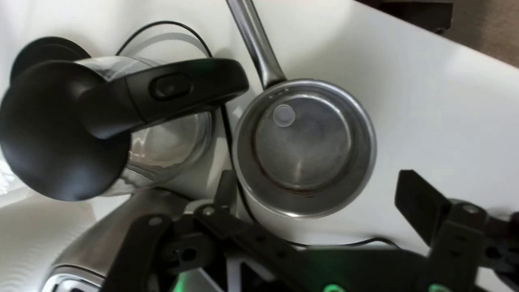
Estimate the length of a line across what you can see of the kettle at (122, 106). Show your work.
Actual span ≈ 12.7 cm
Edge pixels: (112, 190), (129, 57)
Apparent span = sqrt((129 - 112)^2 + (190 - 57)^2) = 134 px
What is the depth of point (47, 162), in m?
0.234
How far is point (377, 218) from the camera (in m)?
0.398
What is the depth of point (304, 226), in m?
0.415
